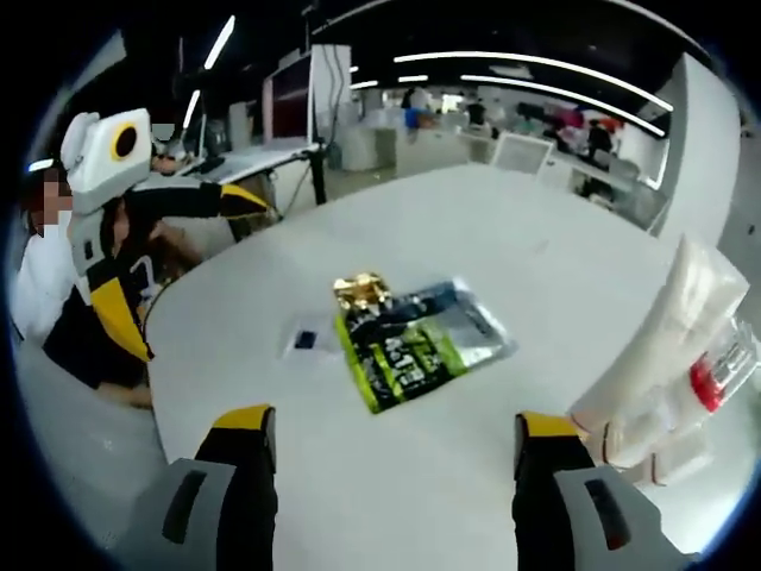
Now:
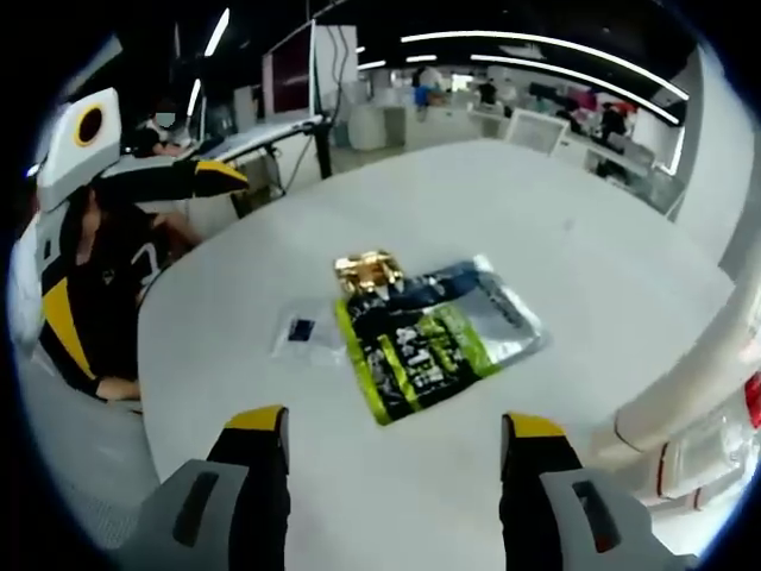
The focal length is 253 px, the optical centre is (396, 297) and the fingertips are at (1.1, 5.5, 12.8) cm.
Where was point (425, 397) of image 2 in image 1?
[409, 391]
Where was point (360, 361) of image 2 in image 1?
[356, 364]
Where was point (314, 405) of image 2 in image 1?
[315, 400]
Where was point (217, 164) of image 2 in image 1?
[236, 189]
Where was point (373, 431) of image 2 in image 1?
[366, 419]
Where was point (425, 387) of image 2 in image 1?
[409, 384]
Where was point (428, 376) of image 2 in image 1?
[412, 376]
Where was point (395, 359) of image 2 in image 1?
[385, 363]
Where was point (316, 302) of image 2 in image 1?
[318, 317]
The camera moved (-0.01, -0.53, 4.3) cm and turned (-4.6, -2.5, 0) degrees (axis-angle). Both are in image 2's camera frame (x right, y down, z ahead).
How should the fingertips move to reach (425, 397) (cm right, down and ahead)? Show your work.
Same point in image 1: (409, 391)
Lens distortion: small
Corrected for the turn = (409, 391) rotated by (4.6, 2.5, 0) degrees = (420, 369)
Parallax in y = 369 - 397 = -28 px
Pixels from centre = 369 - 297 = 72 px
Depth = (focal length · move down - pixels from centre · move ahead) / parallax = (253 · (-0.53) - 72 · 4.3) / (-28) = (-134.09 - 309.6) / (-28) = -443.69 / (-28) = 15.8 cm
Right of the camera ≈ 1.9 cm
Down from the camera ≈ 6.7 cm
From the fingertips = (right, down, depth) - fingertips = (1.9, 6.7, 15.8) - (1.1, 5.5, 12.8) = (0.8, 1.2, 3.0) cm
Would the fingertips close on that exact spot? no
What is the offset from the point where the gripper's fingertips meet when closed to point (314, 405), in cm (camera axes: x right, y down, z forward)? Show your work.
Same point in image 1: (315, 400)
Lens distortion: small
Corrected for the turn = (315, 400) rotated by (4.6, 2.5, 0) degrees = (329, 376)
Parallax in y = 376 - 405 = -29 px
Pixels from centre = 376 - 297 = 79 px
Depth = (focal length · move down - pixels from centre · move ahead) / parallax = (253 · (-0.53) - 79 · 4.3) / (-29) = (-134.09 - 339.7) / (-29) = -473.79 / (-29) = 16.3 cm
Right of the camera ≈ -5.9 cm
Down from the camera ≈ 7.8 cm
From the fingertips = (right, down, depth) - fingertips = (-5.9, 7.8, 16.3) - (1.1, 5.5, 12.8) = (-7.0, 2.3, 3.5) cm
Would the fingertips close on that exact spot? no
